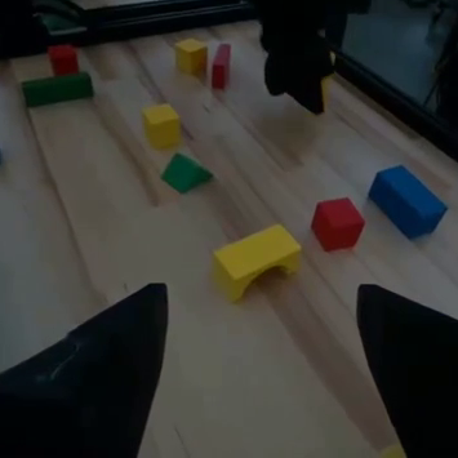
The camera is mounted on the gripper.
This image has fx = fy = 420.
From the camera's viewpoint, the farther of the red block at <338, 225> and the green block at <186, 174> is the green block.
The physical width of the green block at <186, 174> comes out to 1.3in.
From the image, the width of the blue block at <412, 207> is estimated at 1.6in.
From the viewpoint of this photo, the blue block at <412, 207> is 14.1in away.
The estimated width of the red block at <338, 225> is 1.6in.
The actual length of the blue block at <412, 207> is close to 2.7in.
